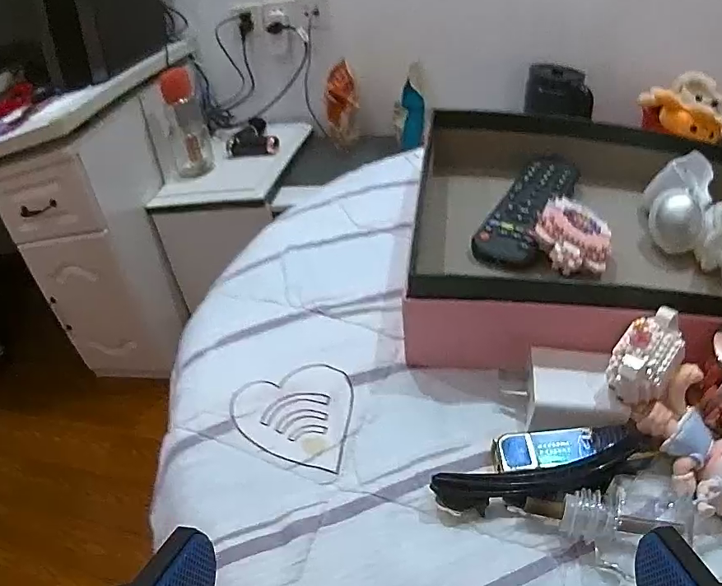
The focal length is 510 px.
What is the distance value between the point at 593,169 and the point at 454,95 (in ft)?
2.84

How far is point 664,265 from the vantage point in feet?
1.03

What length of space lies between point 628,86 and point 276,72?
87.3 centimetres

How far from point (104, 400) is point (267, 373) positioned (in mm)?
1186

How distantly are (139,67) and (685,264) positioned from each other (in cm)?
111.9

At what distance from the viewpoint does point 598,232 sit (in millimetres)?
305

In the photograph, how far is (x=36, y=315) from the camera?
5.170ft

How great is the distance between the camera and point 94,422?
1178 mm

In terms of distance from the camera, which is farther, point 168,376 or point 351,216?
point 168,376

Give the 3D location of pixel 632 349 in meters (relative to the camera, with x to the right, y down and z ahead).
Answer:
(0.118, 0.021, 0.198)

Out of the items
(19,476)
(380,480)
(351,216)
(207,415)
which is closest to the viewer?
(380,480)

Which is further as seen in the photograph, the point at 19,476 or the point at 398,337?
the point at 19,476

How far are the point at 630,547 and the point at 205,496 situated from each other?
7.66 inches

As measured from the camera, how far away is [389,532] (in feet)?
0.64

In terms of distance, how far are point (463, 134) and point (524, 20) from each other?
0.85 meters

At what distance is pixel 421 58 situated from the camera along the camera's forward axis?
1.15 metres

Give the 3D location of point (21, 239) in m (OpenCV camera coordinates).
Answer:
(-0.771, -0.156, 0.967)

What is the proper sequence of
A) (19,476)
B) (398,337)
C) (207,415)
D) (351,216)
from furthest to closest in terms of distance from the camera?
(19,476)
(351,216)
(398,337)
(207,415)

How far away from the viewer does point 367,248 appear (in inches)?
13.79

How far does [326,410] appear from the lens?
0.812 ft

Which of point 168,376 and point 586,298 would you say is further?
point 168,376

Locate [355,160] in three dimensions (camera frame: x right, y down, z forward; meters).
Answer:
(-0.018, -0.312, 1.171)

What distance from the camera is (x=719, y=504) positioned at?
0.17 metres
